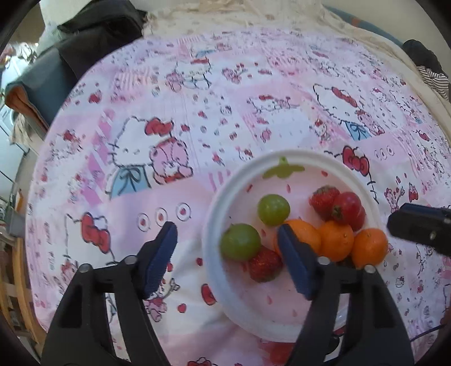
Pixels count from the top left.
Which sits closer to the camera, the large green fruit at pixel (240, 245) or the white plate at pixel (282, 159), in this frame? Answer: large green fruit
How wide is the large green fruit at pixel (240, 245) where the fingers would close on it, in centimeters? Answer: 3.4
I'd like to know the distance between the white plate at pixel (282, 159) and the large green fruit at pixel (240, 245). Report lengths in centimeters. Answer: 10.2
